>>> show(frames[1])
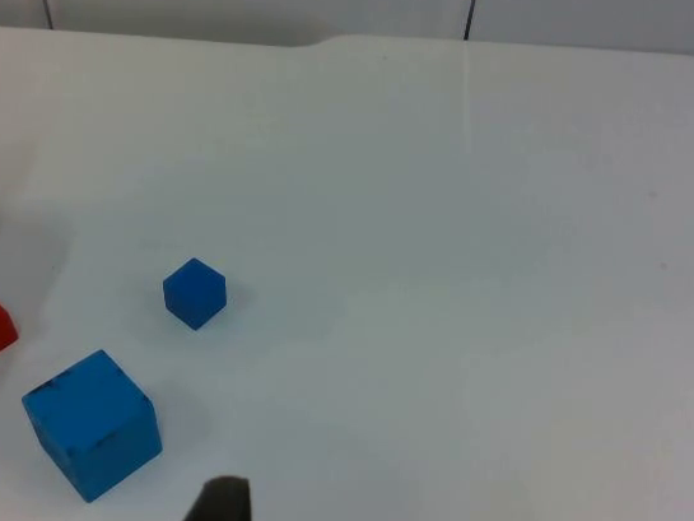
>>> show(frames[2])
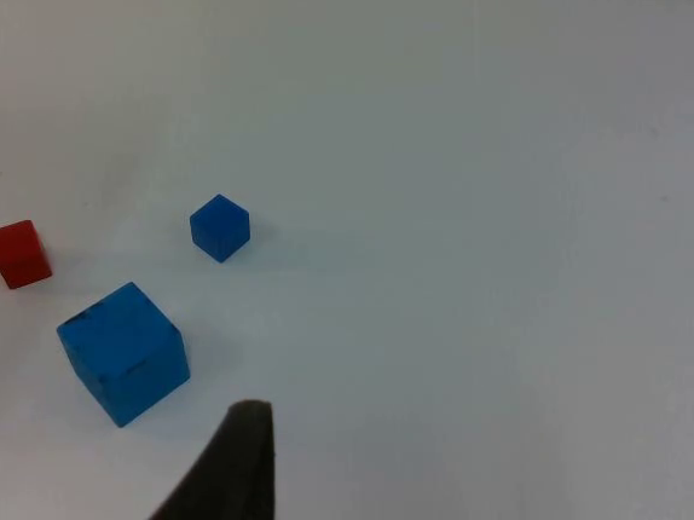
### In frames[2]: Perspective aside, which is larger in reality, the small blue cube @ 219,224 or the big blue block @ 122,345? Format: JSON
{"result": "big blue block"}

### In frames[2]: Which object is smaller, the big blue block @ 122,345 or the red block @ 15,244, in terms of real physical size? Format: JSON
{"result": "red block"}

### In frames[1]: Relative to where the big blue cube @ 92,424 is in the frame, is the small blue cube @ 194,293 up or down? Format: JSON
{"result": "up"}

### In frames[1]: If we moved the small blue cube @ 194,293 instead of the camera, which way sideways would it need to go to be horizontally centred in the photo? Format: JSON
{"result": "right"}

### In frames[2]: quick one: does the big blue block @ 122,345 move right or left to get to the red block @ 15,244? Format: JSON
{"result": "left"}

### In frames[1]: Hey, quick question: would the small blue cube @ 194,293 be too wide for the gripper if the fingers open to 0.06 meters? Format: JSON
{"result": false}

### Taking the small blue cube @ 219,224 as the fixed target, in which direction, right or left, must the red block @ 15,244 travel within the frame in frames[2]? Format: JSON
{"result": "right"}

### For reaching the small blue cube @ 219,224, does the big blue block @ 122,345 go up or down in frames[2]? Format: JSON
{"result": "up"}

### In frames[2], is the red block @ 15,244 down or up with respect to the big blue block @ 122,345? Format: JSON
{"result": "up"}

